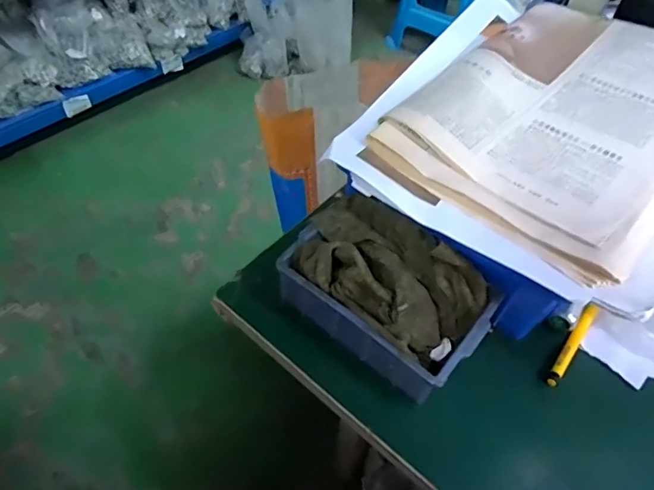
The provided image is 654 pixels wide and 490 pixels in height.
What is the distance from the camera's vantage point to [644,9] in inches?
17.34

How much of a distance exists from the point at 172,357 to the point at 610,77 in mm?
1115

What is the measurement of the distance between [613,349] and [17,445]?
1.184m

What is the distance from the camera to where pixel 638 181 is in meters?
0.331

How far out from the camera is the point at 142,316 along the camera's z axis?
1224 millimetres

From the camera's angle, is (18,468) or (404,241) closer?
(404,241)

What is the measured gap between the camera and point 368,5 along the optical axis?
2316 millimetres

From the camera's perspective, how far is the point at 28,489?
100.1 cm

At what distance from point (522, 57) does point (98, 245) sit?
1.154 metres

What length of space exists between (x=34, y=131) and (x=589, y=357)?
1652mm

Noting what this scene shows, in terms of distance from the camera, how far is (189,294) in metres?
1.284

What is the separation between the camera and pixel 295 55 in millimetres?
1837

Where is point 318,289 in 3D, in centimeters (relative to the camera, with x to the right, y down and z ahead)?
(-0.6, 3.2, 33.6)

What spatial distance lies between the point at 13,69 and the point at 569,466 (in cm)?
171.1

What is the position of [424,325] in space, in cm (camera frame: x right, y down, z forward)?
(6.9, 5.7, 32.8)

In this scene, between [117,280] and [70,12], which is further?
[70,12]

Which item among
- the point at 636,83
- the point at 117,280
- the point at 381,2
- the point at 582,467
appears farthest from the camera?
the point at 381,2

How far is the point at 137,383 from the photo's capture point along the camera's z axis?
3.766 feet

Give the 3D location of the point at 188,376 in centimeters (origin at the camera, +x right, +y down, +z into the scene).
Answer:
(-35.0, 33.0, 117.4)

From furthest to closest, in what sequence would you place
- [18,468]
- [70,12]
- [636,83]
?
[70,12] > [18,468] > [636,83]

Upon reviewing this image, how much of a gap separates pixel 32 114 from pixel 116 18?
449 mm

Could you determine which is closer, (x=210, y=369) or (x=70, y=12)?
(x=210, y=369)

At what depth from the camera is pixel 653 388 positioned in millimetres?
357
